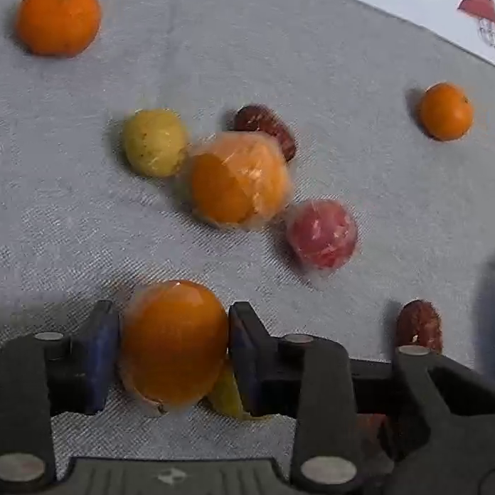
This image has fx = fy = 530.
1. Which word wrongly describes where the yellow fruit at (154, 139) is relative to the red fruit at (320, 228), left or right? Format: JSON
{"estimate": "right"}
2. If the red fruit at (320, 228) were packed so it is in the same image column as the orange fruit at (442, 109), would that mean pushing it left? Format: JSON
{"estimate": "no"}
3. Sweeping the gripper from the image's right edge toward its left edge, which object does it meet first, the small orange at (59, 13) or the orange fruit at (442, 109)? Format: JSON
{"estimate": "the orange fruit"}
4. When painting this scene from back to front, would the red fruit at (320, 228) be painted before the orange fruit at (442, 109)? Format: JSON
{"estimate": "no"}
